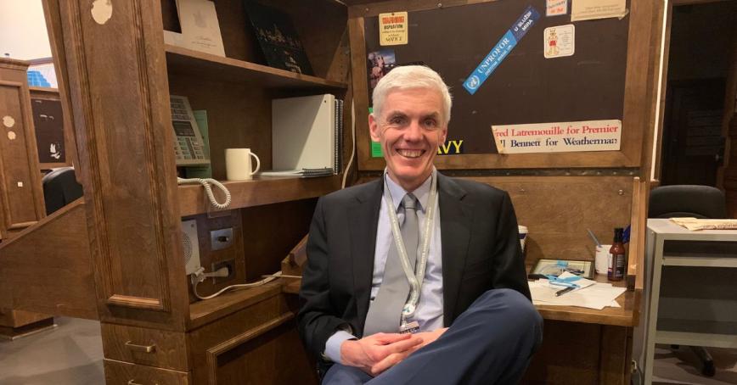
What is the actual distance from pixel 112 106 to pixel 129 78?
10 centimetres

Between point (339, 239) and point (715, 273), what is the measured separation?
1944 millimetres

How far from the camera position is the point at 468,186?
4.47ft

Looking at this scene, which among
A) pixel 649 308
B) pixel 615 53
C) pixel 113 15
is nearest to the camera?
pixel 113 15

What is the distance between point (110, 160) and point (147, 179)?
5.2 inches

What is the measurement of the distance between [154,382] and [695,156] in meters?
6.25

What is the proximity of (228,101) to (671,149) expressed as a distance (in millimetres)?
5699

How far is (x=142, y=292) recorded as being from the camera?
1.25 m

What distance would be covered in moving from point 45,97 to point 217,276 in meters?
3.17

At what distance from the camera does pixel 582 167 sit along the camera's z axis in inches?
67.2

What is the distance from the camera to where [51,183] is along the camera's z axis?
331 cm

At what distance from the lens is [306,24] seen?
2.11 metres

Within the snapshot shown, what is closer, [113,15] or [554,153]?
[113,15]

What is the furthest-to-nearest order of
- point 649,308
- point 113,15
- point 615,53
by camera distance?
1. point 649,308
2. point 615,53
3. point 113,15

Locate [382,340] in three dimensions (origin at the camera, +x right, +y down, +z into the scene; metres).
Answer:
(0.04, 0.38, 1.12)

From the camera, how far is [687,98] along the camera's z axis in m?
5.31

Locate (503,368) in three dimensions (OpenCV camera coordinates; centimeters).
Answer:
(32, 41, 101)

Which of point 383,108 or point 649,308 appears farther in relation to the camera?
point 649,308

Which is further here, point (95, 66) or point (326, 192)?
point (326, 192)

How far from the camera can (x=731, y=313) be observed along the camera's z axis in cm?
206

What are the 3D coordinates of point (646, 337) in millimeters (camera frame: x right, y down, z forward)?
(1214, 636, 1896)

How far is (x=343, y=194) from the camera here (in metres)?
1.41

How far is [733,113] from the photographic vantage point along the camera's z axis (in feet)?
13.1
